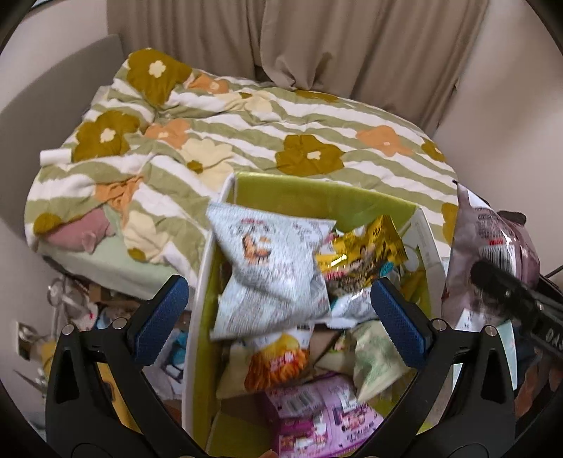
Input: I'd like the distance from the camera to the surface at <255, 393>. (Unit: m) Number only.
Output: 0.174
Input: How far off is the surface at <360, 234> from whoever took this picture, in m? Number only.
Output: 0.200
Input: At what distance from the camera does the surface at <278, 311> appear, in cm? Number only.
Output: 13.7
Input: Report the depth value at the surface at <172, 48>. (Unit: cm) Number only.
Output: 84.2
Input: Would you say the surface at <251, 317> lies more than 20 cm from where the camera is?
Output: nope
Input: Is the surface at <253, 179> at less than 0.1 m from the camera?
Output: nope
